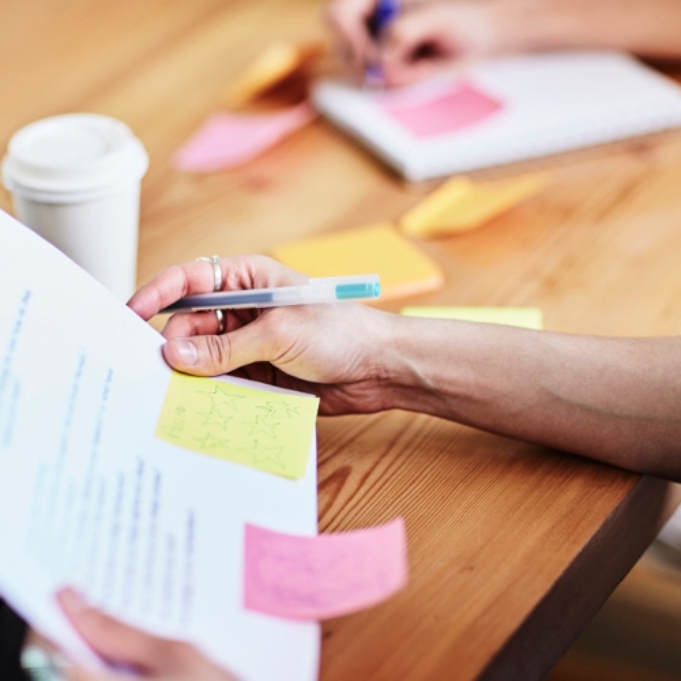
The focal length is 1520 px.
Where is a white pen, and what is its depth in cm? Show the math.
Pixel: (286, 296)
Edge pixels: (161, 312), (379, 285)
Span in pixels = √((379 − 161)² + (312 − 285)²) = 220 px
Actual span ≈ 10.2 cm
Depth = focal length × actual span ÷ span in pixels = 1520 × 10.2 ÷ 220 = 70.5 cm
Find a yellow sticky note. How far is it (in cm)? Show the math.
Pixel: (365, 259)
Edge pixels: (273, 249), (443, 274)
Span in pixels = √((443 − 273)² + (274 − 249)²) = 172 px
Actual span ≈ 9.6 cm
Depth = focal length × actual span ÷ span in pixels = 1520 × 9.6 ÷ 172 = 84.8 cm
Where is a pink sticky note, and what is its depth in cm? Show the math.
Pixel: (323, 571)
Edge pixels: (245, 579), (406, 561)
Span in pixels = √((406 − 245)² + (579 − 561)²) = 162 px
Actual span ≈ 6.8 cm
Depth = focal length × actual span ÷ span in pixels = 1520 × 6.8 ÷ 162 = 63.8 cm
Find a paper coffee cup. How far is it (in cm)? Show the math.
Pixel: (81, 191)
Edge pixels: (44, 119), (131, 294)
Span in pixels = √((131 − 44)² + (294 − 119)²) = 195 px
Actual span ≈ 9.8 cm
Depth = focal length × actual span ÷ span in pixels = 1520 × 9.8 ÷ 195 = 76.4 cm
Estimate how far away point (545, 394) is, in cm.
72.7
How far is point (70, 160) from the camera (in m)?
0.750
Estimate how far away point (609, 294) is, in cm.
83.5
